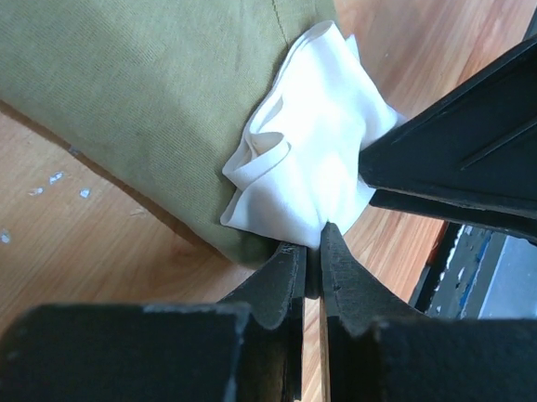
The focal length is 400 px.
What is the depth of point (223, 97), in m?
0.12
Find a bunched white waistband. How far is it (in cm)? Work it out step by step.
Location: (315, 152)
Endpoints: (268, 237), (360, 64)
Span in pixels = √((360 - 268)² + (237 - 64)²) = 196 px
True span ≈ 6.8 cm
Distance = focal length · true span / span in pixels = 400 · 6.8 / 196 = 13.9 cm
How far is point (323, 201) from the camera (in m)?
0.14
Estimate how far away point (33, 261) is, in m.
0.09
